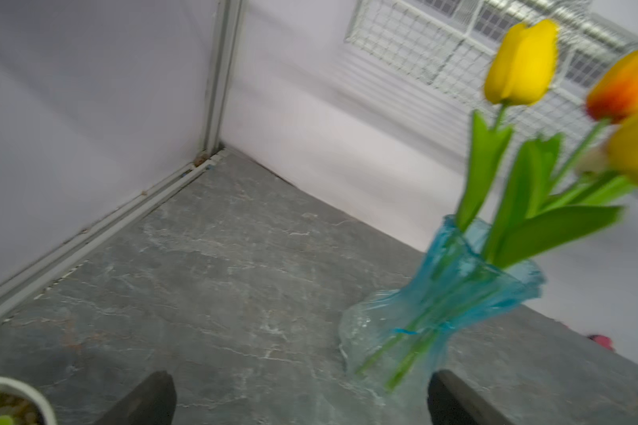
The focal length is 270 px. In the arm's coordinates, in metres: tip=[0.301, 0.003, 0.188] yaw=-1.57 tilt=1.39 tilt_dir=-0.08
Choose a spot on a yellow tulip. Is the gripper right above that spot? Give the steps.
Yellow tulip: pixel (522, 71)
Spot straight below the gripper: below the image
Offset right in the image ≈ 0.101 m
Offset up in the image ≈ 0.139 m
Image right, in the arm's axes = (cos(yaw), sin(yaw)) = (cos(-1.57), sin(-1.57)) = (0.001, -1.000)
Image up, in the arm's axes = (-sin(yaw), cos(yaw)) = (1.000, 0.001)
Move = offset right × image right + offset up × image up = 0.101 × (0.001, -1.000) + 0.139 × (1.000, 0.001) = (0.139, -0.101) m
Goal = tip + move = (0.301, 0.003) + (0.139, -0.101) = (0.440, -0.098) m
Distance to move = √(0.139² + (-0.101)²) = 0.172 m
Lined up (within 0.02 m)? 0.172 ≥ 0.02, so no
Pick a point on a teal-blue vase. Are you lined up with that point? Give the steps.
Teal-blue vase: pixel (398, 328)
Spot straight below the gripper: below the image
Offset right in the image ≈ 0.140 m
Offset up in the image ≈ 0.108 m
Image right, in the arm's axes = (cos(yaw), sin(yaw)) = (cos(-1.57), sin(-1.57)) = (0.001, -1.000)
Image up, in the arm's axes = (-sin(yaw), cos(yaw)) = (1.000, 0.001)
Move = offset right × image right + offset up × image up = 0.140 × (0.001, -1.000) + 0.108 × (1.000, 0.001) = (0.108, -0.140) m
Goal = tip + move = (0.301, 0.003) + (0.108, -0.140) = (0.409, -0.137) m
Distance to move = √(0.108² + (-0.140)²) = 0.177 m
Lined up (within 0.02 m)? 0.177 ≥ 0.02, so no
